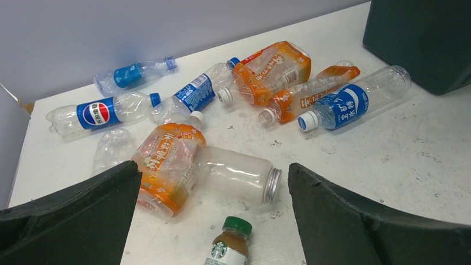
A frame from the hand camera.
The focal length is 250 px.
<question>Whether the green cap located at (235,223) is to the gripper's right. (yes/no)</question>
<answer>yes</answer>
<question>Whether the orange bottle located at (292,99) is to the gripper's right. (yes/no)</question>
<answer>yes</answer>
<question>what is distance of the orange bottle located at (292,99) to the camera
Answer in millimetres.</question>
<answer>458 mm</answer>
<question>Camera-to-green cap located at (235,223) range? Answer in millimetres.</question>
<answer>346 mm</answer>
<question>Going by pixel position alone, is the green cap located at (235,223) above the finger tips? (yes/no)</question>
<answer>no</answer>
